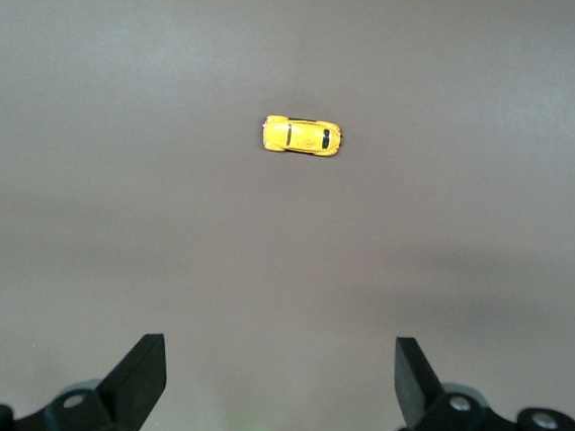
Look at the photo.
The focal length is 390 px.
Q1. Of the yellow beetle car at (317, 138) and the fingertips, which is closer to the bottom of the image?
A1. The fingertips.

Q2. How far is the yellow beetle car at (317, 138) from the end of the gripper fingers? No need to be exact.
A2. About 39 cm.

